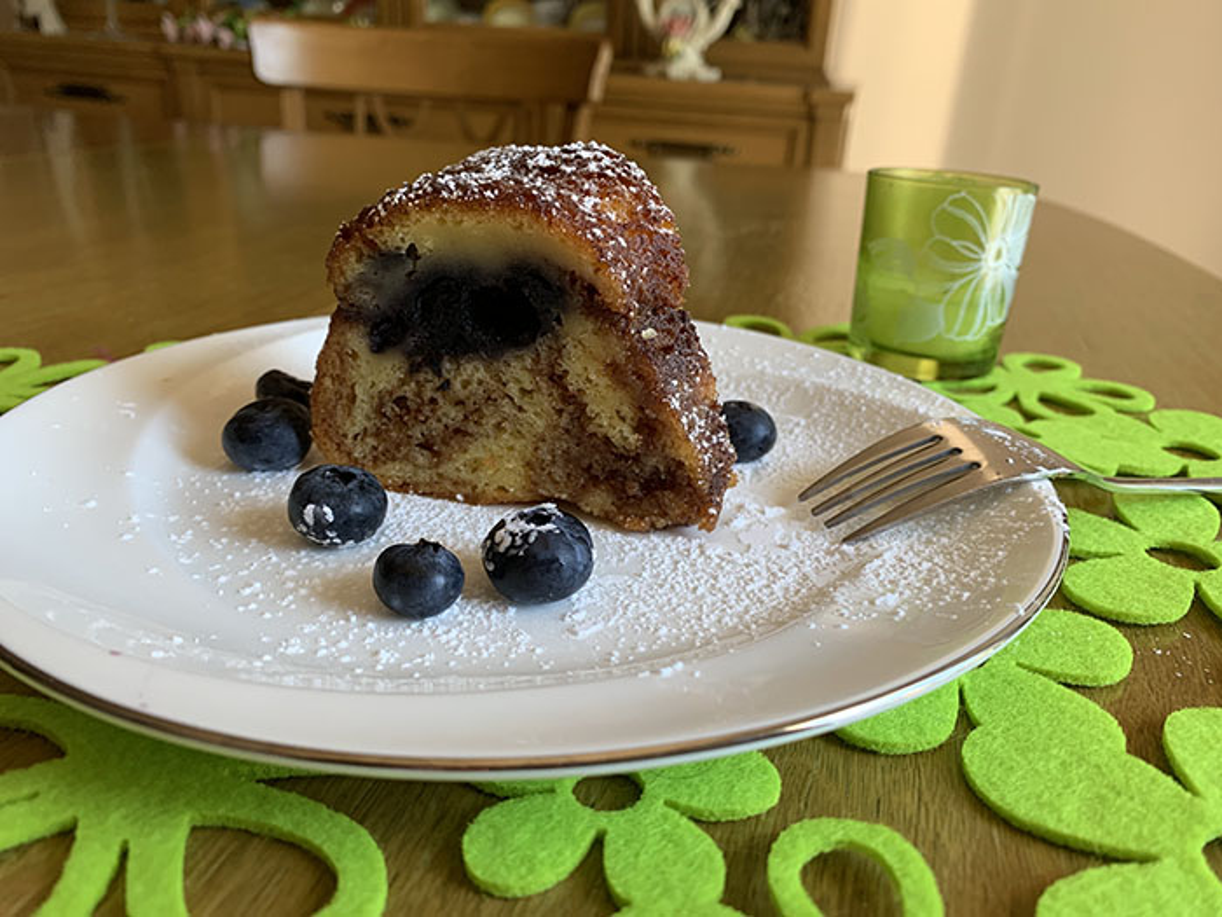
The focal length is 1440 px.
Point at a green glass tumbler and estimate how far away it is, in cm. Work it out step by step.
Position in the image: (938, 269)
Edges: (905, 374), (967, 173)
Apparent size = sqrt((967 - 905)^2 + (374 - 173)^2) = 210 px
True size: about 6.1 cm
Depth = focal length * true size / apparent size = 1440 * 6.1 / 210 = 41.8 cm
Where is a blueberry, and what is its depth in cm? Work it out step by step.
Position in the image: (538, 554)
Edges: (484, 563), (592, 547)
Apparent size = sqrt((592 - 484)^2 + (563 - 547)^2) = 109 px
True size: about 2.1 cm
Depth = focal length * true size / apparent size = 1440 * 2.1 / 109 = 27.7 cm
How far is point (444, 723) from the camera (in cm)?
22.0
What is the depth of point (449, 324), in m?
0.34
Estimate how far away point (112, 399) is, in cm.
34.2
